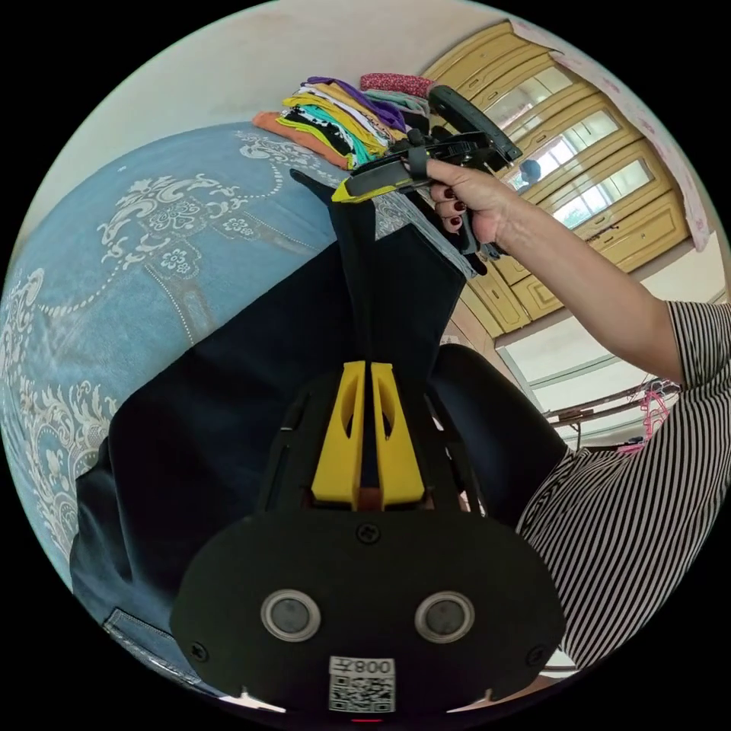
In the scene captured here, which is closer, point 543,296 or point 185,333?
point 185,333

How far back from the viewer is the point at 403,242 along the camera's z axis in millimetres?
463

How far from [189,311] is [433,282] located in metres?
0.475

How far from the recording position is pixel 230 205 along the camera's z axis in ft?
0.886

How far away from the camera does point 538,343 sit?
149.0 centimetres

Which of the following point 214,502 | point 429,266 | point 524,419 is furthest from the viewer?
point 429,266

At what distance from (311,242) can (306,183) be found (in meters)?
0.218

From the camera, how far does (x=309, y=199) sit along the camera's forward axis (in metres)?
0.365

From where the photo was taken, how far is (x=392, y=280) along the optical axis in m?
0.390

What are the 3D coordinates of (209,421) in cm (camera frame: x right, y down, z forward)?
(-16.8, 5.2, 18.8)

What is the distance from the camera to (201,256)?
0.227 metres

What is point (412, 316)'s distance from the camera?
384 mm

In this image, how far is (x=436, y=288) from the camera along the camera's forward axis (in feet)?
1.505

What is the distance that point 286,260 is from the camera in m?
0.295

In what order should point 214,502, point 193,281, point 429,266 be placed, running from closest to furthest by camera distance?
point 214,502 → point 193,281 → point 429,266

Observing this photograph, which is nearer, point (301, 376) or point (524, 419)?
point (301, 376)

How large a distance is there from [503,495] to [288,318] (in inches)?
18.61

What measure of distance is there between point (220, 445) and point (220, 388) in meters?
0.061

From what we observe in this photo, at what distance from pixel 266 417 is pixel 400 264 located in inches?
15.36

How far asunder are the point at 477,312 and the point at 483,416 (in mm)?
1717

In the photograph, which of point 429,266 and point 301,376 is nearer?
point 301,376

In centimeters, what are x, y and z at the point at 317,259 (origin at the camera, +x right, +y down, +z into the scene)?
(-8.4, -18.8, 32.1)

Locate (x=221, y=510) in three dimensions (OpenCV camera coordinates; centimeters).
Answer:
(-15.3, 14.4, 16.4)
